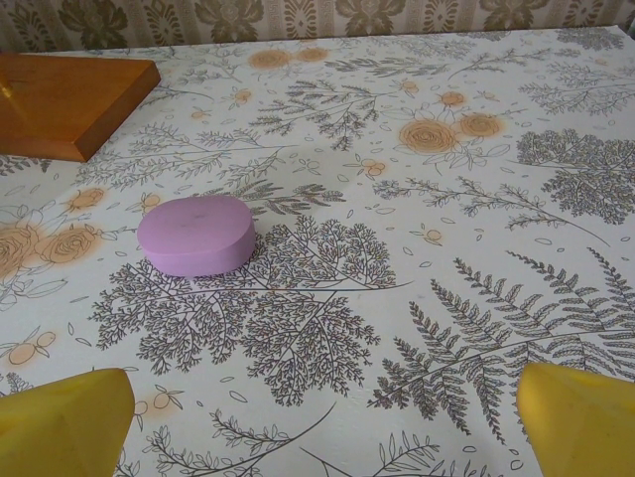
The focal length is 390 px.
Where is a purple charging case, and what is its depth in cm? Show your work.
Location: (194, 235)
Edges: (138, 242), (254, 231)
Apparent span = √((254 - 138)² + (242 - 231)²) = 117 px
Actual span ≈ 5.8 cm
Depth = focal length × actual span / apparent span = 390 × 5.8 / 117 = 19.3 cm
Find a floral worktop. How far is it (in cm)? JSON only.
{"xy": [476, 229], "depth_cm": 21.9}
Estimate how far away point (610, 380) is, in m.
0.079
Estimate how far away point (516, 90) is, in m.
0.311
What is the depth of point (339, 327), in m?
0.184
